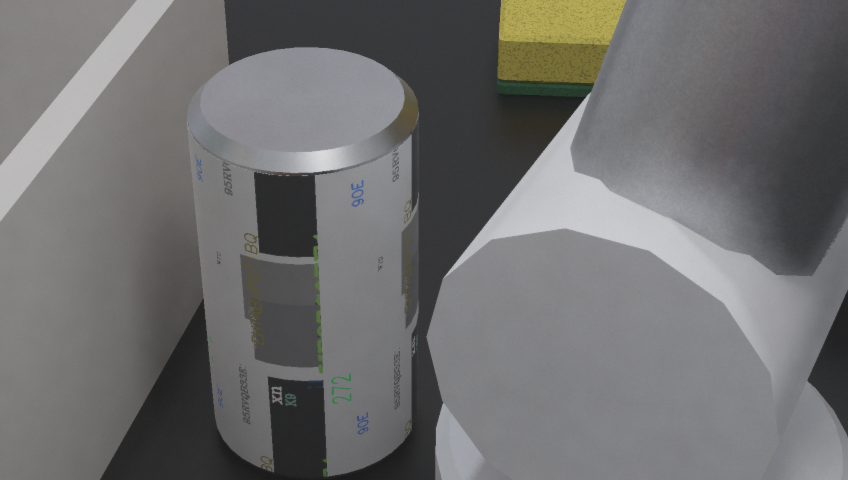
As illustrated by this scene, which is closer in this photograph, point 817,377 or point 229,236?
point 229,236

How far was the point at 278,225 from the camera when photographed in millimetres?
444

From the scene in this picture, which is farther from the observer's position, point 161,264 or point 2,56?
point 2,56

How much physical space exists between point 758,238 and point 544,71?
31.6 cm

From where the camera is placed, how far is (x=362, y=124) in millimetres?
446

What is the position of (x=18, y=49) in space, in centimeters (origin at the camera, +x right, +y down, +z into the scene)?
(-14.5, -6.8, 57.6)

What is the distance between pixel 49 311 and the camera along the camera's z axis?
17.69 inches

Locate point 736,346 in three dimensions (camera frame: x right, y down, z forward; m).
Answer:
(0.073, 0.025, 0.376)

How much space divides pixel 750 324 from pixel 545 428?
0.222ft

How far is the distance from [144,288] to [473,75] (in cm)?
23.8

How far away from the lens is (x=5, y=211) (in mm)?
415

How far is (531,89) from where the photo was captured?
0.694 meters

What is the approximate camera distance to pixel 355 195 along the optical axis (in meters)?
0.443

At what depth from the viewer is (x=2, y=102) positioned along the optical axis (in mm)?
591

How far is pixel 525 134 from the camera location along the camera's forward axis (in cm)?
67.2

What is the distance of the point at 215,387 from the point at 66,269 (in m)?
0.071

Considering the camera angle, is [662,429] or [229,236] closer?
[662,429]
